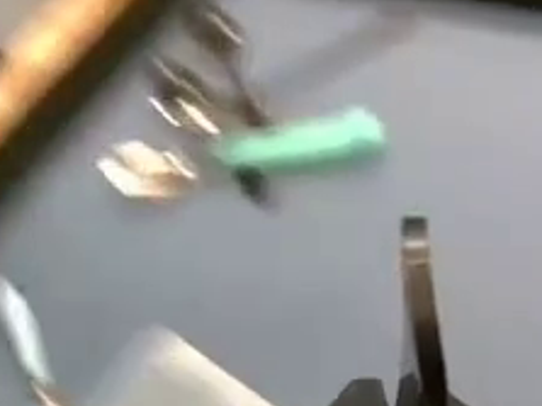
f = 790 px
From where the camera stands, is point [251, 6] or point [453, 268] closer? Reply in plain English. That would be point [453, 268].
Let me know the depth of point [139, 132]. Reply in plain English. Roughly 60.9 centimetres.
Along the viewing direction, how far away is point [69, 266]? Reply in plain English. Its depth is about 54.7 centimetres.
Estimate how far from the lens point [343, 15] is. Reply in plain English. It's roughly 57.6 centimetres from the lens.
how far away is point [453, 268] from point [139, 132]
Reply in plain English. 30.0 centimetres or so.
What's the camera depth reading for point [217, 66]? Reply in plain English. The camera is 60.7 centimetres from point [217, 66].
